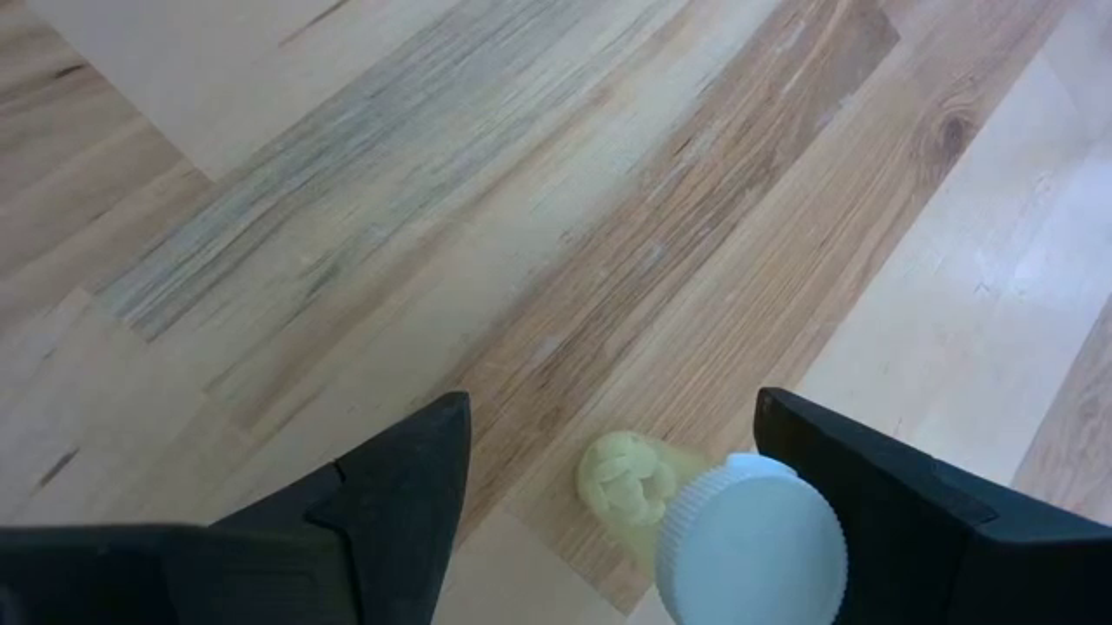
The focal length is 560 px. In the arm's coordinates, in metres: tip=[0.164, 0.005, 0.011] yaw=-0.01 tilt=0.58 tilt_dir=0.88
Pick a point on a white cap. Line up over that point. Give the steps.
White cap: at (751, 549)
Going straight down, the gripper lands at: (566, 408)
Gap right in the image ~ -0.002 m
Gap up in the image ~ -0.014 m
Image right, in the arm's axes = (cos(yaw), sin(yaw)) = (cos(-0.01), sin(-0.01)) = (1.000, -0.010)
Image up, in the arm's axes = (-sin(yaw), cos(yaw)) = (0.010, 1.000)
Move = gap right * image right + gap up * image up = -0.002 * (1.000, -0.010) + (-0.014) * (0.010, 1.000) = (-0.002, -0.014) m
Target = tip + move = (0.164, 0.005) + (-0.002, -0.014) = (0.162, -0.009) m
Length of the move = sqrt((-0.002)**2 + (-0.014)**2) = 0.014 m
Lined up already (within 0.02 m)? 0.014 < 0.02, so yes
